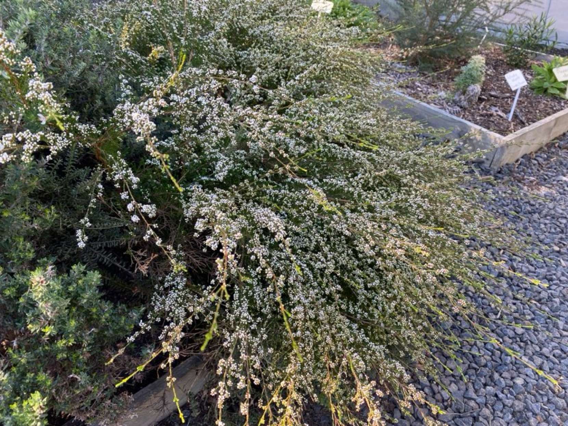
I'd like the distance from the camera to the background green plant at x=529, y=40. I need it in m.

It's about 3.79 m away.

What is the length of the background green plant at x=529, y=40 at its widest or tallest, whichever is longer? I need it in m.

Around 0.37 m long.

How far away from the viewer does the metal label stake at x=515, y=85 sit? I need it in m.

Its depth is about 2.99 m.

